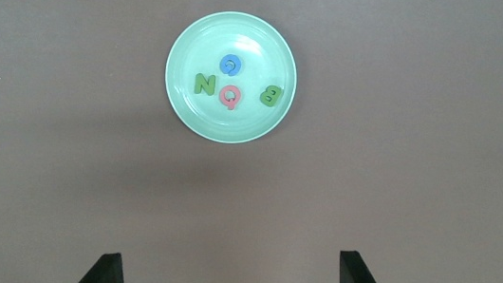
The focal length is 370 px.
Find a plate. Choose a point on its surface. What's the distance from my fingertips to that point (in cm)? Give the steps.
Where the fingertips would meet: pixel (231, 258), depth ≈ 16.4 cm
Plate: pixel (231, 75), depth ≈ 57.5 cm
Forward = object depth − fingertip depth = 57.5 − 16.4 = 41.1 cm
Right of the fingertips ≈ -2.7 cm
Down from the fingertips ≈ -13.7 cm
Straight-line distance = √(forward² + right² + down²) = √(41.1² + (-2.7)² + (-13.7)²) = 43.4 cm
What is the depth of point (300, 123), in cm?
59.3
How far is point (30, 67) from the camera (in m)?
0.58
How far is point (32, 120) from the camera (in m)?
0.60
